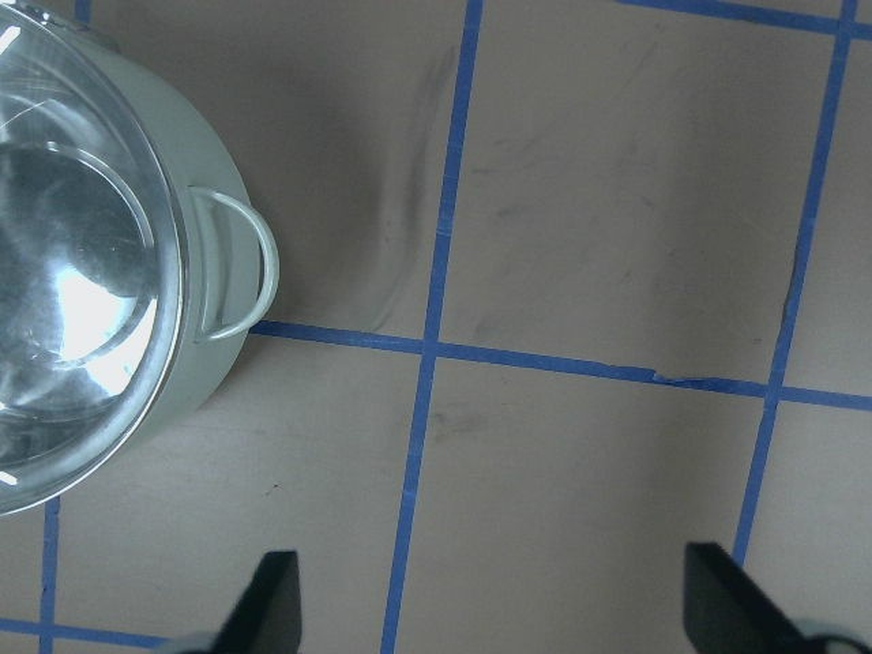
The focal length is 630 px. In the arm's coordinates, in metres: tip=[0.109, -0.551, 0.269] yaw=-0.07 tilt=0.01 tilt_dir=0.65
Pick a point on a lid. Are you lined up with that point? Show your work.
Lid: at (89, 239)
Spot straight below the gripper: (454, 380)
Gap right in the picture ≈ -0.210 m
Gap up in the picture ≈ 0.096 m
Picture right, in the arm's axes = (cos(yaw), sin(yaw)) = (cos(-0.07), sin(-0.07)) = (0.998, -0.070)
Picture up, in the arm's axes = (-sin(yaw), cos(yaw)) = (0.070, 0.998)
Move = gap right × picture right + gap up × picture up = -0.210 × (0.998, -0.070) + 0.096 × (0.070, 0.998) = (-0.203, 0.111) m
New position = tip + move = (0.109, -0.551) + (-0.203, 0.111) = (-0.094, -0.440) m
Distance to move = √((-0.203)² + 0.111²) = 0.231 m
Lined up (within 0.02 m)? 0.231 ≥ 0.02, so no
